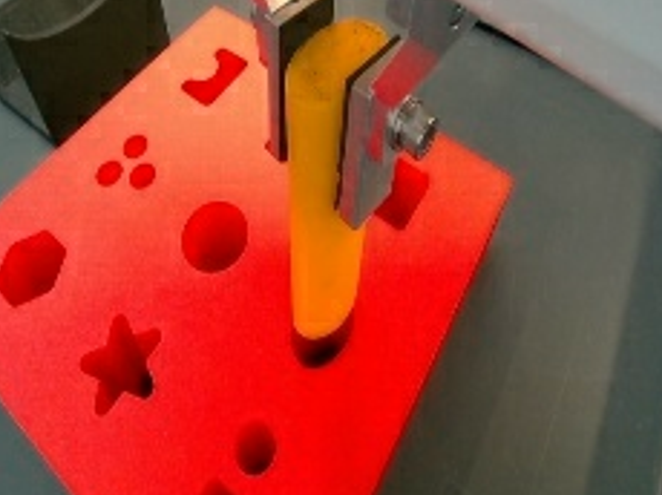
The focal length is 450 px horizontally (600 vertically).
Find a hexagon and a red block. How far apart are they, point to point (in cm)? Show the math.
Hexagon: pixel (30, 269), depth ~ 24.6 cm
Red block: pixel (153, 366), depth ~ 20.3 cm
Offset in the image plane ~ 8.8 cm
Depth offset = 24.6 - 20.3 = 4.3 cm
Distance = sqrt(offset in the image plane**2 + depth offset**2) = sqrt(8.8**2 + 4.3**2) = 9.8 cm
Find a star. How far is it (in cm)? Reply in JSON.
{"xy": [119, 366], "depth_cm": 21.9}
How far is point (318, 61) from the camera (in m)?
0.127
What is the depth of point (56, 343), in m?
0.209
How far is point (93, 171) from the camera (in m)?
0.258
